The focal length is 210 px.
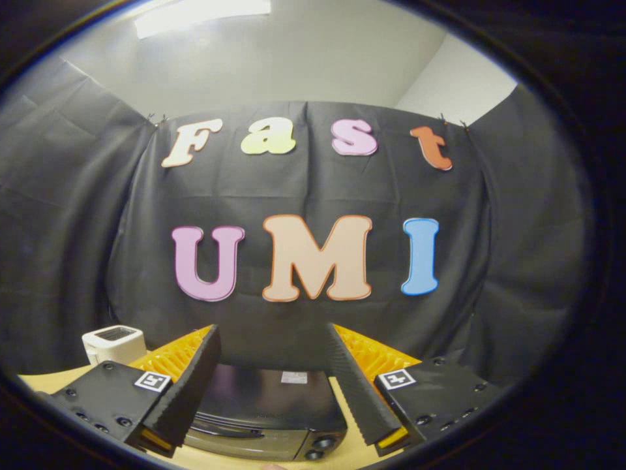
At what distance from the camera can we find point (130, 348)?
358 mm

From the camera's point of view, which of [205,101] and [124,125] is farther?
[205,101]

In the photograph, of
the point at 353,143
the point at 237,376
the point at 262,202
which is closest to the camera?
the point at 237,376

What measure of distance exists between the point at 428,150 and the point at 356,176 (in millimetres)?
425

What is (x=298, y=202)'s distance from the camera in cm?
69.6

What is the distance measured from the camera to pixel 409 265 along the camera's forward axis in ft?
2.175

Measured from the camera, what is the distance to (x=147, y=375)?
48 millimetres

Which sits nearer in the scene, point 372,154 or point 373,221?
point 373,221

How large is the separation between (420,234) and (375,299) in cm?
30.0

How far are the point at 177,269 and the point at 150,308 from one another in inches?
9.23

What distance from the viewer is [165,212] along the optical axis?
70.0 cm

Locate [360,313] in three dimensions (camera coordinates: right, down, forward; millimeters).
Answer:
(161, 279, 628)

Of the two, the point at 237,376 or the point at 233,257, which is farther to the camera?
the point at 233,257

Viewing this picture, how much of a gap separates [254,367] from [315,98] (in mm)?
2532

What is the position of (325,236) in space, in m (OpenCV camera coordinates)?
(0.040, 0.006, 0.668)

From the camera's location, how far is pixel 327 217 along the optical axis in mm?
686

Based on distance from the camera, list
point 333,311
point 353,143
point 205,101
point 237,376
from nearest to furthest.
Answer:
1. point 237,376
2. point 333,311
3. point 353,143
4. point 205,101

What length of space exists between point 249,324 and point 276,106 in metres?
1.117

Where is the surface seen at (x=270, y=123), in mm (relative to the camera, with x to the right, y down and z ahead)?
(-166, -584, 829)

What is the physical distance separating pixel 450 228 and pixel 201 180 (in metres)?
0.988

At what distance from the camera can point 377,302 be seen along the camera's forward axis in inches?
25.06

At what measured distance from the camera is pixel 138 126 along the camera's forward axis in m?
0.734

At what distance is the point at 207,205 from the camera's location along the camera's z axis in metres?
0.702
